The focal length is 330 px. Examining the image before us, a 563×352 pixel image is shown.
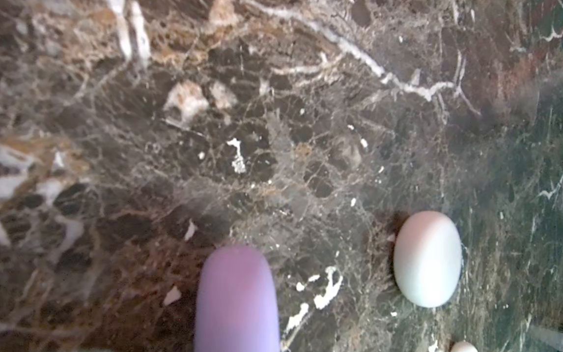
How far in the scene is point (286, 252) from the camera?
0.137 m

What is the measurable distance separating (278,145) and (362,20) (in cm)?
8.5

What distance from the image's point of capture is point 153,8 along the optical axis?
0.101 meters

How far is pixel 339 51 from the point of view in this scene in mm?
165

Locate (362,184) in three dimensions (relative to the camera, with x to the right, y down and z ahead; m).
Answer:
(0.040, 0.004, 0.176)

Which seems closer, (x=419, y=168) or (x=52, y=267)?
(x=52, y=267)

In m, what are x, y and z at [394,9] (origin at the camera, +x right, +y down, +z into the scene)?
(0.060, -0.085, 0.199)

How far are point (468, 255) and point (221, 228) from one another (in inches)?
8.83

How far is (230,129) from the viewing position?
0.120 meters

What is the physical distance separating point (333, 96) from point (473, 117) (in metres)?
0.167

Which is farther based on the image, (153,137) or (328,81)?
(328,81)

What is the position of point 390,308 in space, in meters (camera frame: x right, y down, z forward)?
(0.060, 0.070, 0.192)

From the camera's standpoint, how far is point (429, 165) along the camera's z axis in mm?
226

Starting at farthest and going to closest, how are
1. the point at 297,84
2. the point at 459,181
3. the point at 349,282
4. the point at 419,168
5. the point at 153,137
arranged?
the point at 459,181, the point at 419,168, the point at 349,282, the point at 297,84, the point at 153,137

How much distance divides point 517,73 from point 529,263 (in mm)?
180

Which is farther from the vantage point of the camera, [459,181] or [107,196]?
[459,181]

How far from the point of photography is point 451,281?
196mm

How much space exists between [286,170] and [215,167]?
3.4 cm

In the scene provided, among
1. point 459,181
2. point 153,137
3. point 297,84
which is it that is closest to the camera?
point 153,137

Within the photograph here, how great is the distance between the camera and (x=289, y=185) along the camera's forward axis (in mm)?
140

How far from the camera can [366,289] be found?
17.6 centimetres

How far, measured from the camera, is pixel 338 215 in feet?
0.529
